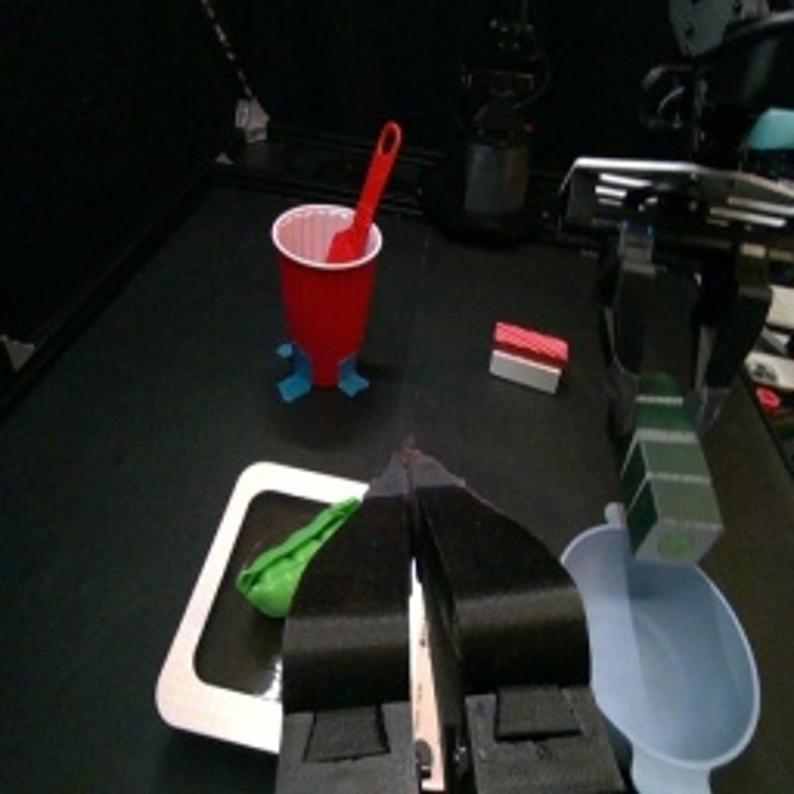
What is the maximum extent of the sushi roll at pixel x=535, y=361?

71 mm

